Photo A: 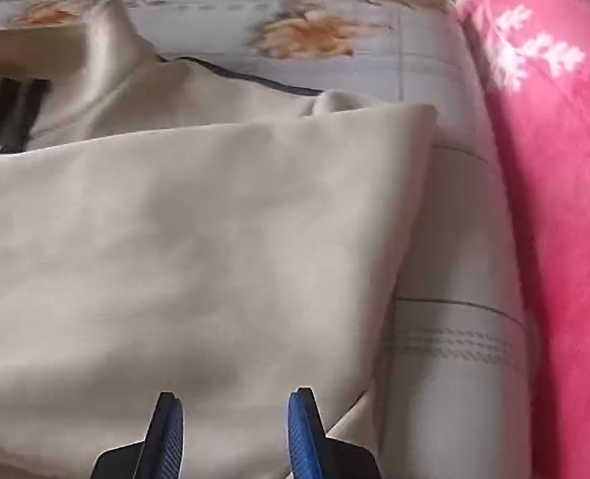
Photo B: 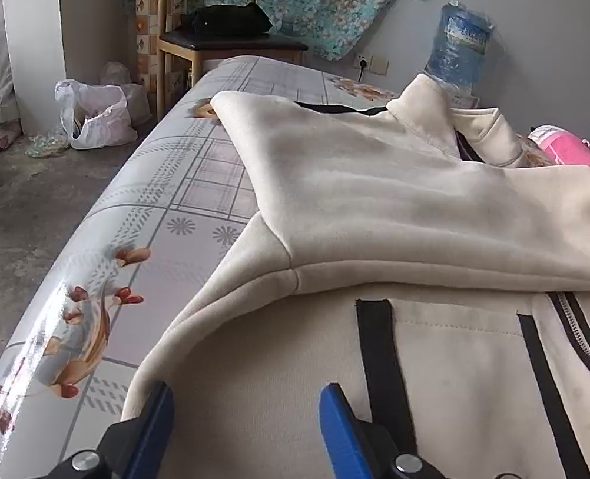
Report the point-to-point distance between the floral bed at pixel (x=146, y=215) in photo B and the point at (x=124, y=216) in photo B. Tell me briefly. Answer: Roughly 1.3 centimeters in a straight line.
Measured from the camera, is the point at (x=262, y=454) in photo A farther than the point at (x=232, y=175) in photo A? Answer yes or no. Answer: no
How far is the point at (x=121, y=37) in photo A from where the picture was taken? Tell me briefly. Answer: Roughly 29.0 centimeters.
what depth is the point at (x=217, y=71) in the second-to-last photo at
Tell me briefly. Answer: 32.0 centimeters, roughly.
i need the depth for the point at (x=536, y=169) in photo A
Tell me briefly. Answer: The depth is 29.2 centimeters.
